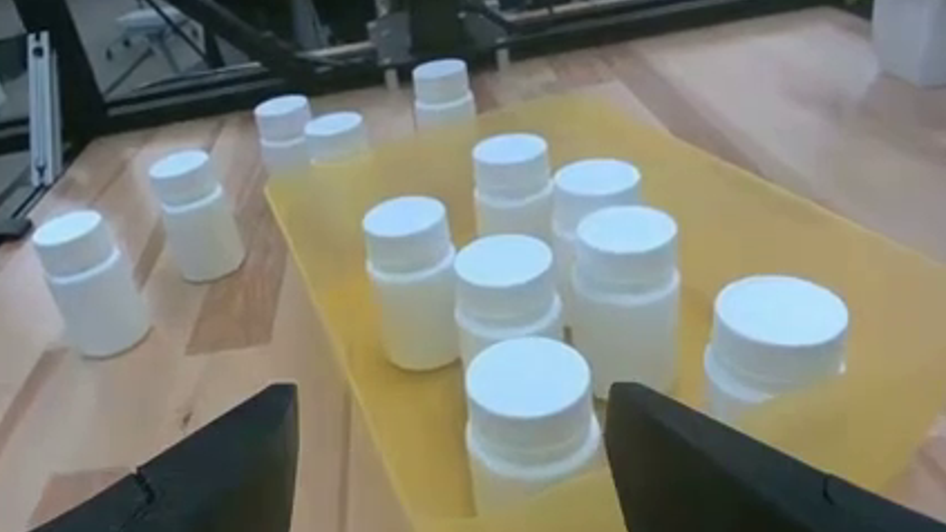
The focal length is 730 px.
In reality, the cap near x=405, y=224 is 4 centimetres wide.
From where the picture was taken, the cap near x=405, y=224 is about 30 centimetres away.
